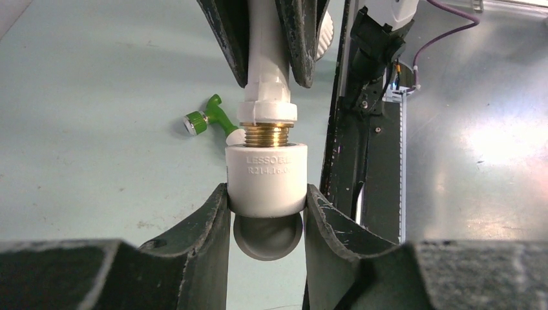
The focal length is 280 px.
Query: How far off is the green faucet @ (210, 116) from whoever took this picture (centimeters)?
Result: 49
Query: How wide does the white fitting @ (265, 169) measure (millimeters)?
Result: 35
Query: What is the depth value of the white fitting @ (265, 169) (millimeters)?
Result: 113
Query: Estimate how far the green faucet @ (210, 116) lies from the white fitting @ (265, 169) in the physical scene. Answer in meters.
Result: 0.40
